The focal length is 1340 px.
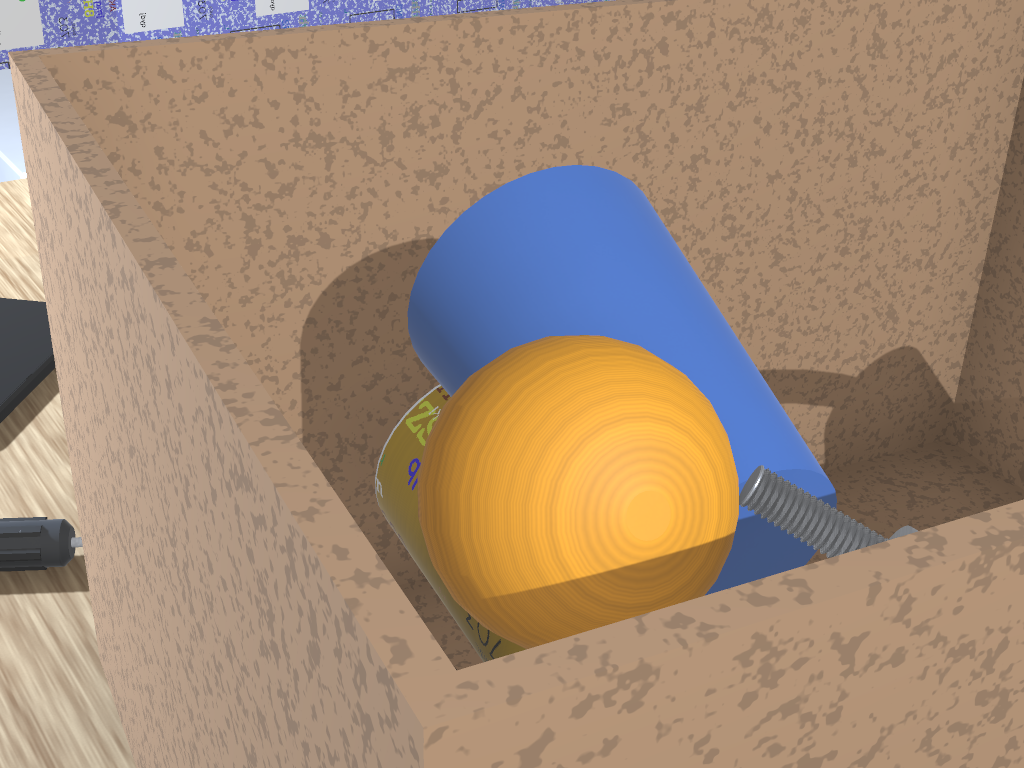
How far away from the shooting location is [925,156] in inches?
21.54

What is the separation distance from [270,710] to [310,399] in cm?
25.5

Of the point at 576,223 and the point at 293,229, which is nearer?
the point at 576,223

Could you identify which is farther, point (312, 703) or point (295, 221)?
point (295, 221)

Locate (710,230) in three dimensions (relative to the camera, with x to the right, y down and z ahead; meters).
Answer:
(0.076, -0.059, 0.513)

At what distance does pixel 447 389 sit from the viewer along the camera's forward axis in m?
0.38

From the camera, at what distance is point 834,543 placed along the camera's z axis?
0.28 metres

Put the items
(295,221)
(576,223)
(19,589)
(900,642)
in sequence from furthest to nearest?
(19,589) → (295,221) → (576,223) → (900,642)

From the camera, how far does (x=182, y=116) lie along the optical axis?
1.319 ft

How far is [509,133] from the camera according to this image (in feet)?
1.49

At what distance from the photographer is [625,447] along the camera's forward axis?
0.26 metres

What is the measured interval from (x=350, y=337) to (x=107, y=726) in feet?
0.51

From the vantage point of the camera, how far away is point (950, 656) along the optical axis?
184mm

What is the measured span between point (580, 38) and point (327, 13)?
320.9cm

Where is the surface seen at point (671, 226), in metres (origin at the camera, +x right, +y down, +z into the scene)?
(0.060, -0.059, 0.504)

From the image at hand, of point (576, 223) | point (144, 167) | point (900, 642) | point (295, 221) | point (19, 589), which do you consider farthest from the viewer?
point (19, 589)

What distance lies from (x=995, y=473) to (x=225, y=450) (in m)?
0.48

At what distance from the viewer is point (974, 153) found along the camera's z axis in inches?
22.01

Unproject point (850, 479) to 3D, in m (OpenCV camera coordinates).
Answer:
(0.152, 0.043, 0.600)

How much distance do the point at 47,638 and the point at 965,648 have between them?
1.282 ft

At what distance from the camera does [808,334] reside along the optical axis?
0.56m

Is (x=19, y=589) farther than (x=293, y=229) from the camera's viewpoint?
Yes

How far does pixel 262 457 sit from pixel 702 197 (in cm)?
34.1
